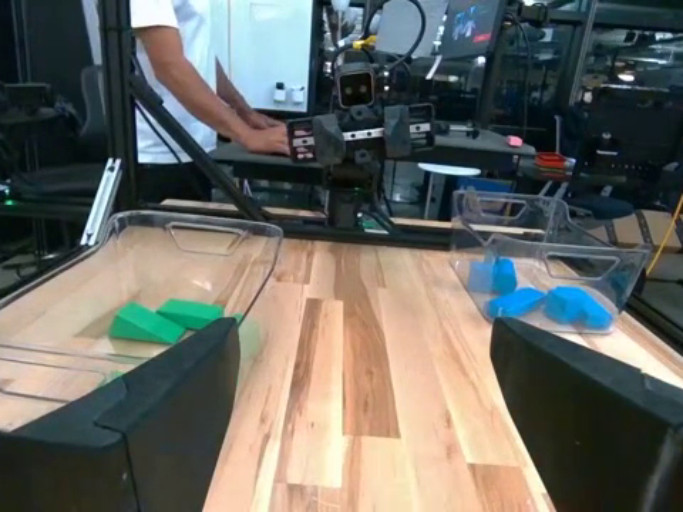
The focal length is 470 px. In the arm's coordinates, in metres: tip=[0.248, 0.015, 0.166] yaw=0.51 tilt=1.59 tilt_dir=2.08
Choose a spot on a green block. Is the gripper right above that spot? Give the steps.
Green block: at (140, 326)
Going straight down, the gripper lands: below the picture
Gap right in the picture ≈ -0.172 m
Gap up in the picture ≈ 0.287 m
Picture right, in the arm's axes = (cos(yaw), sin(yaw)) = (cos(0.51), sin(0.51)) = (0.873, 0.488)
Picture up, in the arm's axes = (-sin(yaw), cos(yaw)) = (-0.488, 0.873)
Move = gap right × picture right + gap up × picture up = -0.172 × (0.873, 0.488) + 0.287 × (-0.488, 0.873) = (-0.290, 0.167) m
New position = tip + move = (0.248, 0.015) + (-0.290, 0.167) = (-0.042, 0.182) m
Length of the move = √((-0.290)² + 0.167²) = 0.335 m
Lined up (within 0.02 m)? 0.335 ≥ 0.02, so no
